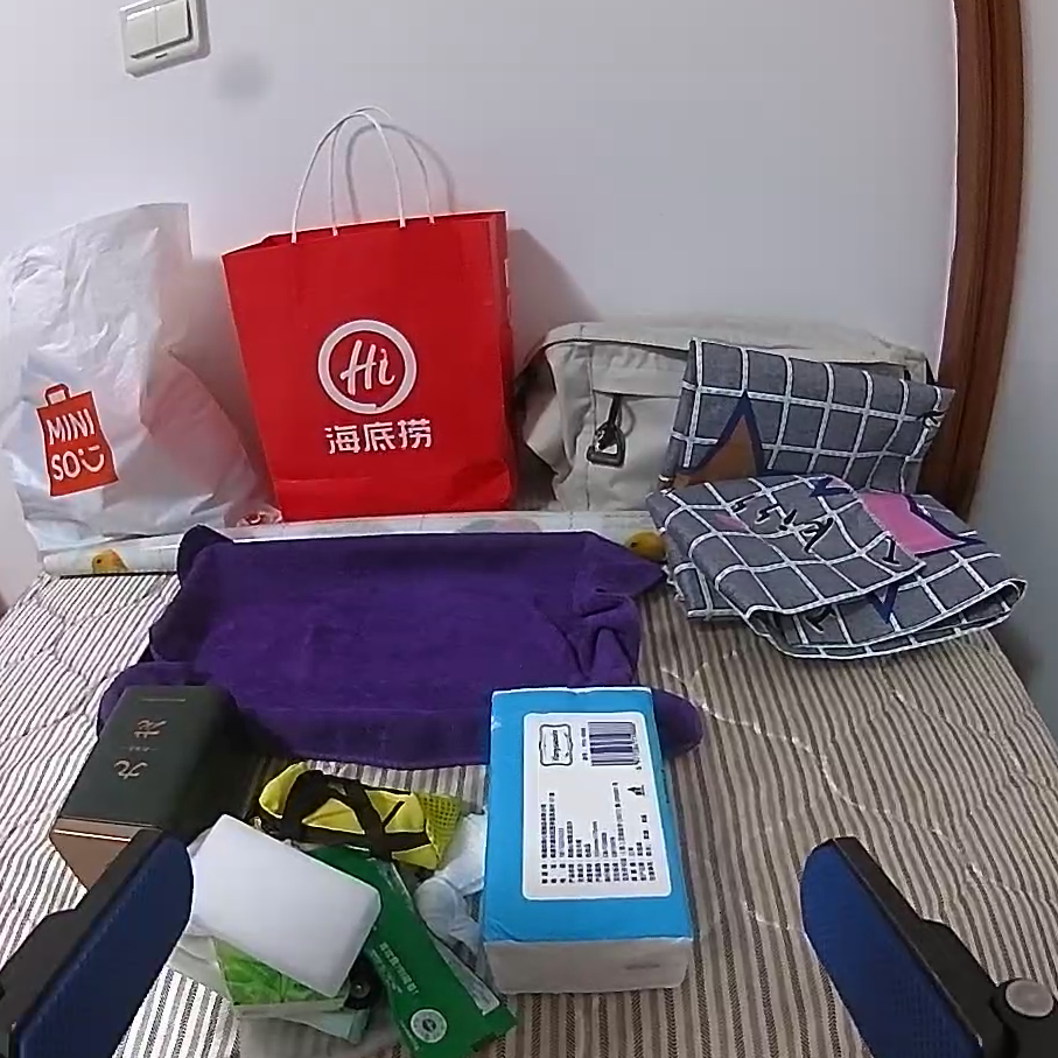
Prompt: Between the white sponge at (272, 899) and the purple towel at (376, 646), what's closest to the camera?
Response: white sponge

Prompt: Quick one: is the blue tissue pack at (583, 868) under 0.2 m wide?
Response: yes

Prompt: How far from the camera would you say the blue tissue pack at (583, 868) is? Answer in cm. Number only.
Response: 30.0

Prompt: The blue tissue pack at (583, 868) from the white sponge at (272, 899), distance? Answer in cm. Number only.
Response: 13.4

